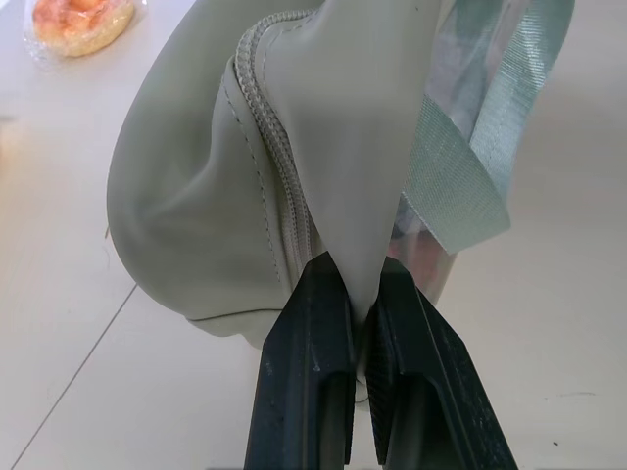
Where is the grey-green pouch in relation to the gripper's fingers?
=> Part of the pouch is pinched between the gripper's two fingers.
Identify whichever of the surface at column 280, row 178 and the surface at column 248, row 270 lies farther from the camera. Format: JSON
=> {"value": "surface at column 248, row 270"}
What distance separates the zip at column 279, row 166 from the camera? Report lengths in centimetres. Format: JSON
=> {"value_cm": 8.4}
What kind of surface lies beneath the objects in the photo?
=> It is a plain, pale, off-white surface with a thin dark line across part of it.
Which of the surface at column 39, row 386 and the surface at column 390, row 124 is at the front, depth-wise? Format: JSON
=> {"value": "surface at column 390, row 124"}
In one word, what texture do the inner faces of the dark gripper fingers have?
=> Ridged
